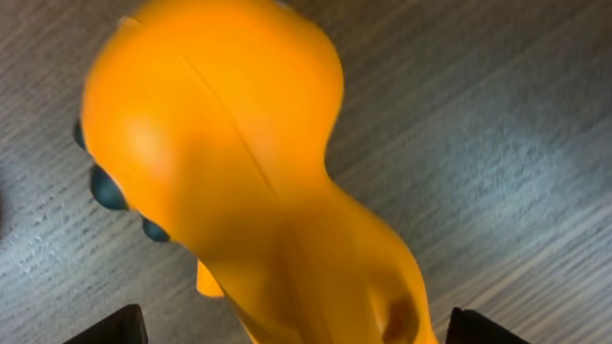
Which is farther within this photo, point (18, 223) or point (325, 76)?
point (18, 223)

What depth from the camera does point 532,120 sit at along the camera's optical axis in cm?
15.7

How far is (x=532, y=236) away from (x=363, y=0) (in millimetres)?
126

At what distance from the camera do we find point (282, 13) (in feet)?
0.309

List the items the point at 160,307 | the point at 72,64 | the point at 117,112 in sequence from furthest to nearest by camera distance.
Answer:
1. the point at 160,307
2. the point at 72,64
3. the point at 117,112

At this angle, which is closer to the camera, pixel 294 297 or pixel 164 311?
pixel 294 297

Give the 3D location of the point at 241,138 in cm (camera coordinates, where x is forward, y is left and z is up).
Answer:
(8.4, 1.4, 0.7)

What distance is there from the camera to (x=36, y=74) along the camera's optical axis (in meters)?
0.133

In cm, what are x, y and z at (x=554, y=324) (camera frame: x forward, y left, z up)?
(18.1, -12.2, -7.5)

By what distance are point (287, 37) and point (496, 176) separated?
4.58 inches

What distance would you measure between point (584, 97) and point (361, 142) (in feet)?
0.317

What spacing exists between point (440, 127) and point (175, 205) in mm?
111

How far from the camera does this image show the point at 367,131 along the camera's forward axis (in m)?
0.150

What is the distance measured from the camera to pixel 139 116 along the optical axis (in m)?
0.082

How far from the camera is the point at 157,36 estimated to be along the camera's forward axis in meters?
0.083

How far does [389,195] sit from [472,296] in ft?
0.216

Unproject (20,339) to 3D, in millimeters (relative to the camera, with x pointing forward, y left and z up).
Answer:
(153, 119, -70)

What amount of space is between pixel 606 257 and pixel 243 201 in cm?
18.4

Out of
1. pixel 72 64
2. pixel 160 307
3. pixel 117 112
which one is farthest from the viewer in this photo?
pixel 160 307

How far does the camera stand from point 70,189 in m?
0.143

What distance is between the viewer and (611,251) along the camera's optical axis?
0.577ft

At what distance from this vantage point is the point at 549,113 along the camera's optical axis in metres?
0.157
